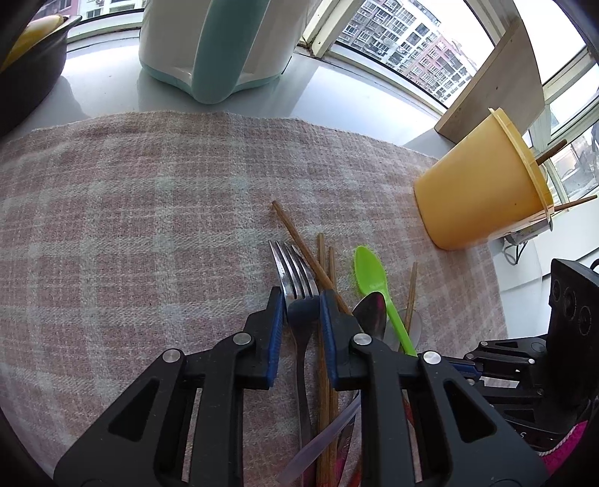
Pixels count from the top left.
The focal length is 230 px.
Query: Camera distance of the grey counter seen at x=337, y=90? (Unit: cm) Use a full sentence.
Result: Along the camera's viewing axis, the grey counter seen at x=337, y=90 is 27.6 cm out.
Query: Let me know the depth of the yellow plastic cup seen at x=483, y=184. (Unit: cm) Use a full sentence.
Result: The camera is separated from the yellow plastic cup seen at x=483, y=184 by 15.6 cm.
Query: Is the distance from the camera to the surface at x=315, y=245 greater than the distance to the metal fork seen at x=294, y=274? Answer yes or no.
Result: Yes
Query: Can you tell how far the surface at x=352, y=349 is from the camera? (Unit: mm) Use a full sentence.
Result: Measured from the camera, the surface at x=352, y=349 is 76 mm away.
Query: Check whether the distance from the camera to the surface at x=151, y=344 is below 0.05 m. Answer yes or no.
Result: No
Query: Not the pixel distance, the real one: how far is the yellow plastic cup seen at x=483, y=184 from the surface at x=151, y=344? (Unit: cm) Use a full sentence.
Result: In the real scene, the yellow plastic cup seen at x=483, y=184 and the surface at x=151, y=344 are separated by 26.8 cm, point to point.
